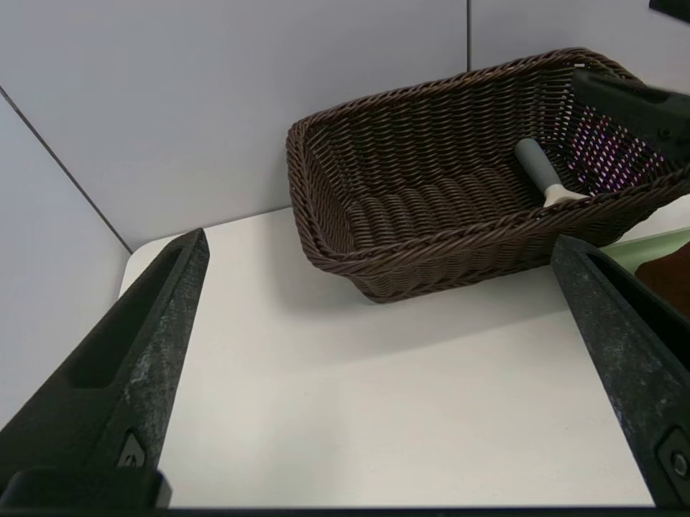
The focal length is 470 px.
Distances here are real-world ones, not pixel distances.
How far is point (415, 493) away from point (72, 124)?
422mm

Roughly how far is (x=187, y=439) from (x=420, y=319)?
0.211 m

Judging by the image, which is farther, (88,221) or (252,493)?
(88,221)

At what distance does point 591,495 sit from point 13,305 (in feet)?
1.396

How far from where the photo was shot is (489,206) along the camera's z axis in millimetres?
445

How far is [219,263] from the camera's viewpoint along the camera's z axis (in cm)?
48.7

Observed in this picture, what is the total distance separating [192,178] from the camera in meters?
0.479

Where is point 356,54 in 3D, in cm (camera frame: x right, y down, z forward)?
(1.0, -18.1, 40.9)

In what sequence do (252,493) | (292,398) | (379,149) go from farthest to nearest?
1. (379,149)
2. (292,398)
3. (252,493)

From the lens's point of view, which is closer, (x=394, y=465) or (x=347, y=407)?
(x=394, y=465)

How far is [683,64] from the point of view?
1.512 ft

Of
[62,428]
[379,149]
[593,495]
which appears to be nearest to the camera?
[62,428]

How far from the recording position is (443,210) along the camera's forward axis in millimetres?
454

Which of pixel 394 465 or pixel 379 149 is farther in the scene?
pixel 379 149

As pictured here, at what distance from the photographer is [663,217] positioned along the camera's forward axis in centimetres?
41.2

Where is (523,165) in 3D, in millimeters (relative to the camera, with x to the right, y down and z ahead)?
(174, -90, 451)

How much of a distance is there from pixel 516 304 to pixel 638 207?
115 mm

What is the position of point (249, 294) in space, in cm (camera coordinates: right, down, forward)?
(-9.3, 3.4, 44.9)

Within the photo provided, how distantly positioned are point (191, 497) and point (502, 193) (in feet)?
1.233

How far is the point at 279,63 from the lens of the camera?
1.329ft

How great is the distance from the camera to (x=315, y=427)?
1.146 ft

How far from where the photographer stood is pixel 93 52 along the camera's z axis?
0.377 metres
